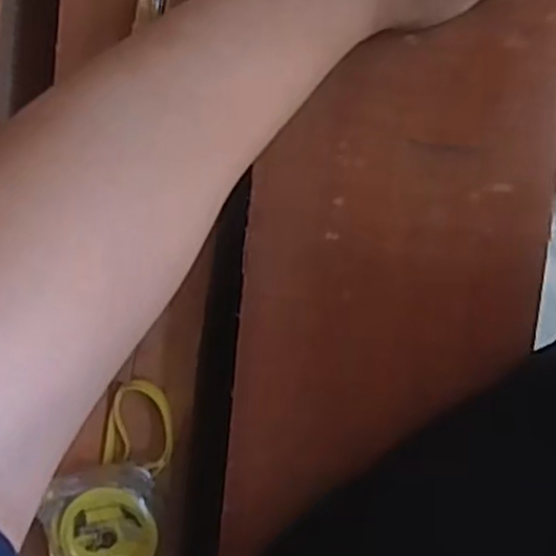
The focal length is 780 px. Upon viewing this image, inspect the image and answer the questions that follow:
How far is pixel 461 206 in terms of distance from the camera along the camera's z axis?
0.370m

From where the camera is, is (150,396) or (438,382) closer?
(438,382)

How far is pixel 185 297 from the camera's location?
17.82 inches

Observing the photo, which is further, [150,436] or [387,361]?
[150,436]

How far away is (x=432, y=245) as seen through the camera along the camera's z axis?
373 millimetres

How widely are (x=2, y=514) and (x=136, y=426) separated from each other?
0.311 metres

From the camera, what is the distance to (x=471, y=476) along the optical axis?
382mm

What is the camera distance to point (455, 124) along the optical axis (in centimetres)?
36.1

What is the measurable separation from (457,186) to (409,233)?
0.031 meters

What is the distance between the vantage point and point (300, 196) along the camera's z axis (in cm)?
36.9

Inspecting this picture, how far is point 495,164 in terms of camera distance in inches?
14.38

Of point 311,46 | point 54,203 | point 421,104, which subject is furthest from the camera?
point 421,104

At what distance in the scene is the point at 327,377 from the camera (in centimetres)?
38.3

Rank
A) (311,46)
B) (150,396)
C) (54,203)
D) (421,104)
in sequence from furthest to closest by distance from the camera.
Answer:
1. (150,396)
2. (421,104)
3. (311,46)
4. (54,203)

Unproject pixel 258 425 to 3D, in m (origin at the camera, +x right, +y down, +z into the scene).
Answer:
(-0.010, 0.071, 0.391)

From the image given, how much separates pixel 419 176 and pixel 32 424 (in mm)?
246

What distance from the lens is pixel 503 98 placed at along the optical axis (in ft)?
1.174

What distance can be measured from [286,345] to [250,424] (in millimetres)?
44

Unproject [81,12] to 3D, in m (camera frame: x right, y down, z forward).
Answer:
(-0.108, -0.147, 0.416)

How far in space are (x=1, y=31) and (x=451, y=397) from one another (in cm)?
33.7

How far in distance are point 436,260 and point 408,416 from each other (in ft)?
0.247

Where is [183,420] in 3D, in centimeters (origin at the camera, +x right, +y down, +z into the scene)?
(-5.6, 8.4, 47.1)

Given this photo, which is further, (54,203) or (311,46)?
(311,46)
